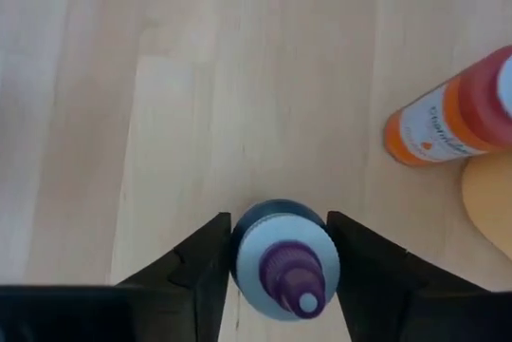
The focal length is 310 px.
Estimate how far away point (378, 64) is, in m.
0.189
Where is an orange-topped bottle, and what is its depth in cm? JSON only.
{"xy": [483, 114], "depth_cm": 10.6}
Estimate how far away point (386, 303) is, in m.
0.065
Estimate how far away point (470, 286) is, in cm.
5.9
